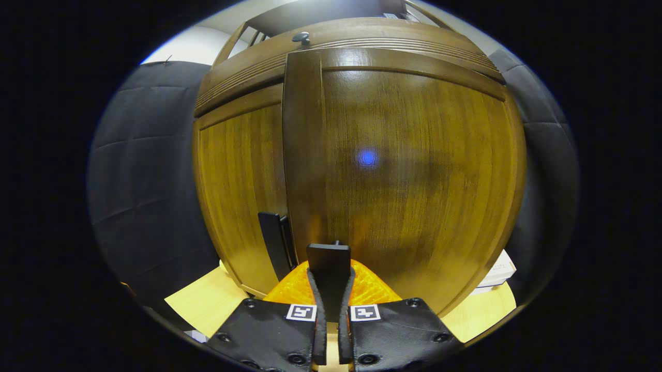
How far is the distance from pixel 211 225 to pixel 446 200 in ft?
1.36

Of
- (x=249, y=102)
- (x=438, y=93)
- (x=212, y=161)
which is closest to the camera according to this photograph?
(x=438, y=93)

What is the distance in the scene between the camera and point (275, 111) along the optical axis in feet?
0.60

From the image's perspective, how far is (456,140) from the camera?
0.388ft

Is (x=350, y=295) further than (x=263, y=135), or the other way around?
(x=263, y=135)

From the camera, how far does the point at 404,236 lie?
0.15 m

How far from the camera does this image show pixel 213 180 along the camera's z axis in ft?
0.81

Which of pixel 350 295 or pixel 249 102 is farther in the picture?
pixel 249 102

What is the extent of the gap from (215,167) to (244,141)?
9.0 centimetres

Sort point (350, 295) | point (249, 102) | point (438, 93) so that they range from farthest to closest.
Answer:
1. point (249, 102)
2. point (438, 93)
3. point (350, 295)

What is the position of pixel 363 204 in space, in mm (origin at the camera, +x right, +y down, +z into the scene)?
(30, 16, 154)

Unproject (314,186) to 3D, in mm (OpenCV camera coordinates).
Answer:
(-16, -4, 154)

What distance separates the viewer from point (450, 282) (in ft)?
0.50

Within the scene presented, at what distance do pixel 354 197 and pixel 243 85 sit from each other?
25.4 cm

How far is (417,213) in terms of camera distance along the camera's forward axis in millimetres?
145

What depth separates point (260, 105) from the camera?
18.5 cm

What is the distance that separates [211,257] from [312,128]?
107.7cm

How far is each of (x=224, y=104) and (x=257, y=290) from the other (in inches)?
19.08

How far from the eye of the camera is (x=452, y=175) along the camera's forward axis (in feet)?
0.42

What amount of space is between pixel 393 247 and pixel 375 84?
7.41 inches

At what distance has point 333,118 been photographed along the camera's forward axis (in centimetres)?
13.9

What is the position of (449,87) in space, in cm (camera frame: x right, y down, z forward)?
(11.6, -11.6, 10.1)

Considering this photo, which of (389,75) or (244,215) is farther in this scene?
(244,215)
